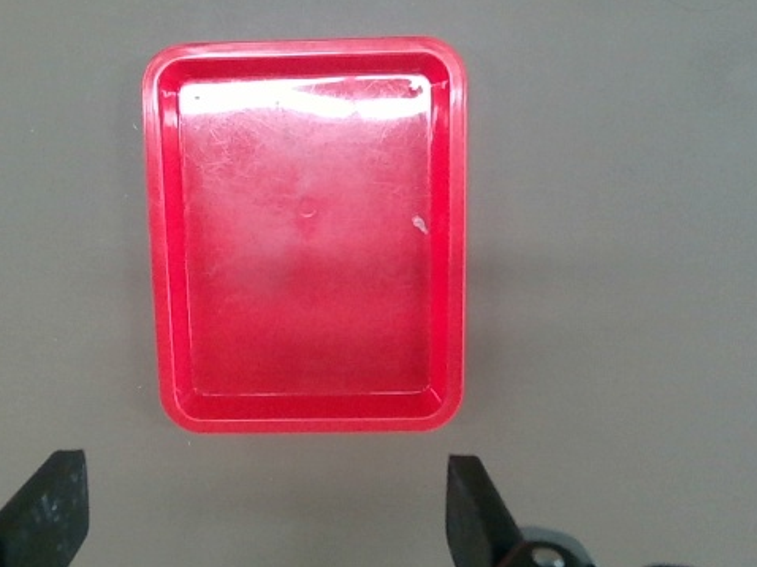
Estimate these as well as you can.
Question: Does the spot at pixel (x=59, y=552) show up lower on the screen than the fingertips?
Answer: Yes.

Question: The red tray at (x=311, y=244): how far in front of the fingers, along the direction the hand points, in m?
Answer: Roughly 0.38 metres.

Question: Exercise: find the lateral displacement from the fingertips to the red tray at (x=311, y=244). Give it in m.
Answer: That's 0.01 metres right.

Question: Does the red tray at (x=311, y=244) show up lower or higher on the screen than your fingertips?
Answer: In the picture, the red tray at (x=311, y=244) appears higher than the fingertips.

